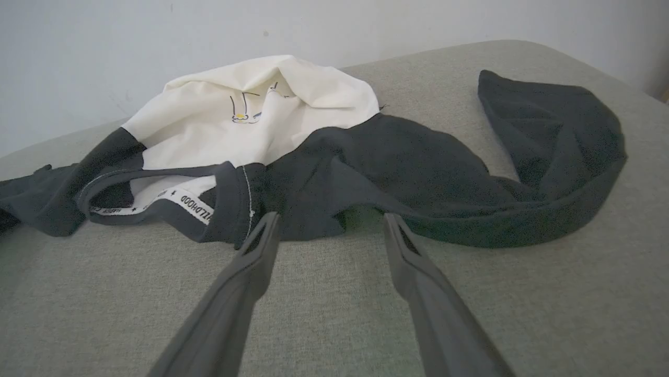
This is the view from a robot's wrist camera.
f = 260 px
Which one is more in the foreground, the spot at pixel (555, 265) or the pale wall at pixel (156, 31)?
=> the spot at pixel (555, 265)
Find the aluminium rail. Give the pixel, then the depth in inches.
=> no aluminium rail in view
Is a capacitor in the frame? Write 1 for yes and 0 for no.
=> 0
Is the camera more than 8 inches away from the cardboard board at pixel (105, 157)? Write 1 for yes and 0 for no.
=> no cardboard board in view
